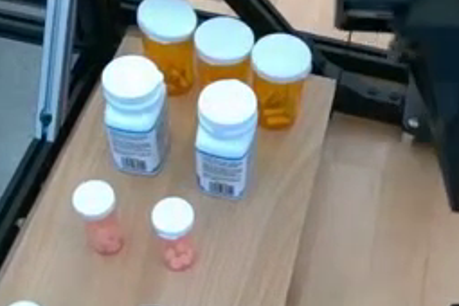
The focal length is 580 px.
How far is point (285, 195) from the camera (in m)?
0.451
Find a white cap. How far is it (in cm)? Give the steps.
Pixel: (224, 36)
Endpoints: (195, 40), (252, 40)
Apparent size = 252 - 195 = 57 px
Physical size ≈ 4.4 cm
Distance = focal length · physical size / apparent size = 580 · 4.4 / 57 = 44.8 cm
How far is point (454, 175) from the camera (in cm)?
23.7
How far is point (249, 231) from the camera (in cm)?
43.4
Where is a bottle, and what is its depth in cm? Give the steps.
Pixel: (135, 128)
Endpoints: (131, 56), (139, 174)
Apparent size = √((139 - 131)² + (174 - 56)²) = 118 px
Physical size ≈ 9.0 cm
Distance = focal length · physical size / apparent size = 580 · 9.0 / 118 = 44.2 cm
